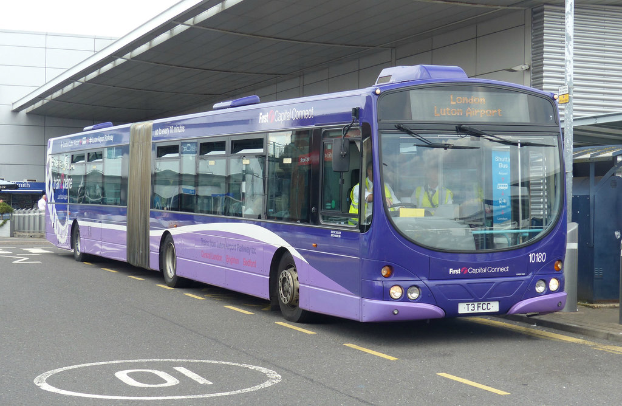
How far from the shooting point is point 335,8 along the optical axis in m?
18.2

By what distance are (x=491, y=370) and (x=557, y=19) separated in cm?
1182

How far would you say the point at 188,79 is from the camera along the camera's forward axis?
29469 mm

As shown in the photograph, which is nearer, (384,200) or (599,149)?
(384,200)

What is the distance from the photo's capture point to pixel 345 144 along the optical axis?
8.53 meters

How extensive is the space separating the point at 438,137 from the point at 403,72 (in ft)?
3.59

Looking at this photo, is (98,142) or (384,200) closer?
(384,200)

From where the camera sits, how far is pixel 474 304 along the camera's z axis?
27.8 ft

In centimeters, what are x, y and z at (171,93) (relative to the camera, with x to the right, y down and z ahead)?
(-612, -479, 3353)

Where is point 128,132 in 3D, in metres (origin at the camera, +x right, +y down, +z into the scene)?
(-3.89, -1.50, 16.30)

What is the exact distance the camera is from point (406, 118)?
851 centimetres

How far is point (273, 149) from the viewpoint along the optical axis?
1050 cm

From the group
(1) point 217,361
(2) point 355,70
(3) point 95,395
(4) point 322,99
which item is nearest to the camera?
(3) point 95,395

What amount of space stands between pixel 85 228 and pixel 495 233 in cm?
1232

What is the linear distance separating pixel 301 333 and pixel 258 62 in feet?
57.6

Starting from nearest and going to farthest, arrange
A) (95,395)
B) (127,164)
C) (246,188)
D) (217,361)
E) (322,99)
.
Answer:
(95,395) < (217,361) < (322,99) < (246,188) < (127,164)

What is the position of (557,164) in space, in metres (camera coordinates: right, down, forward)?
(2.90, -0.45, 8.98)

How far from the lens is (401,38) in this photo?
2097 cm

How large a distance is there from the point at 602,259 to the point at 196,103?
27.6 m

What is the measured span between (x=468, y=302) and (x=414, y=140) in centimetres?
190

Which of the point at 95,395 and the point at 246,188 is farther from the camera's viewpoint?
the point at 246,188

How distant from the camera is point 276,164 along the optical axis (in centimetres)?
1038

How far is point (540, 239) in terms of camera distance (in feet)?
28.9
